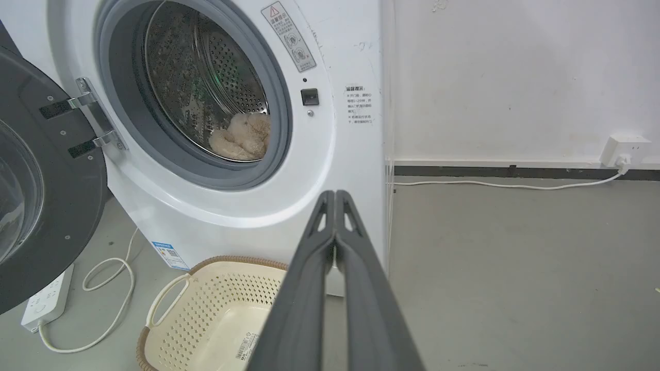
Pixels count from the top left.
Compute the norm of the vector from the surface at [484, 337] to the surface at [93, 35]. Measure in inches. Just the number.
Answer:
34.5
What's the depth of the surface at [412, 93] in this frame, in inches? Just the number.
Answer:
31.5
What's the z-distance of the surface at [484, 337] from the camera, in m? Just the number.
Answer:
0.497
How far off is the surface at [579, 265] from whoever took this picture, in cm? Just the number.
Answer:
58.0
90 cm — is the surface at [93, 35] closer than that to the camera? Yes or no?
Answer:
Yes
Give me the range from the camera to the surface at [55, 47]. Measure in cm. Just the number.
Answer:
38.2
